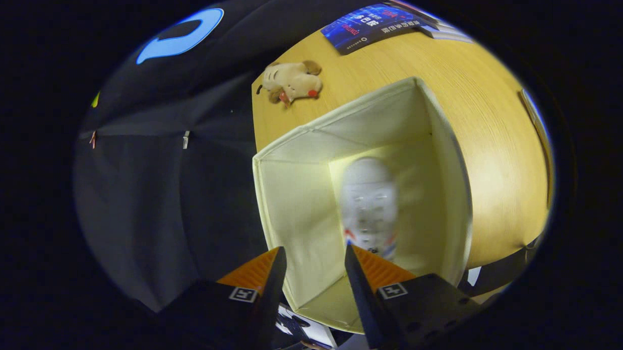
distance the spot at pixel (327, 223) to the spot at pixel (305, 178) (inches) ... 3.8
the open storage box at pixel (291, 197) or the spot at pixel (217, 152) nearer camera ... open storage box at pixel (291, 197)
the spot at pixel (296, 283) distance from lens (inches) ... 7.2
3D dist the open storage box at pixel (291, 197) to the spot at pixel (195, 195) (inches) ... 26.3
further back: the spot at pixel (241, 91) or the spot at pixel (305, 178) ... spot at pixel (241, 91)
the spot at pixel (254, 255) z-depth (inches) ... 27.2
the spot at pixel (327, 223) camera range (inches) ... 10.6
